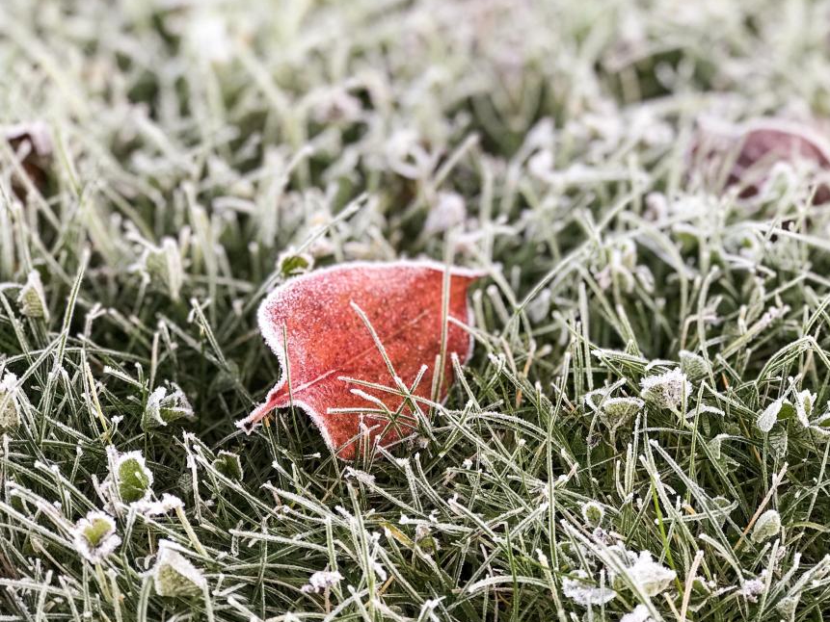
Q: How far does the frosted leaf at (352, 351) extend at its longest?
(A) 12.4 cm
(B) 6.3 cm
(C) 8.8 cm
(D) 17.4 cm
A: (B) 6.3 cm
Q: What's the range from the camera to the frosted leaf at (352, 351)?
(A) 31.5 cm
(B) 57.9 cm
A: (A) 31.5 cm
Q: What width must the gripper clear to close on the frosted leaf at (352, 351)?
(A) 2.2 cm
(B) 4.2 cm
A: (B) 4.2 cm
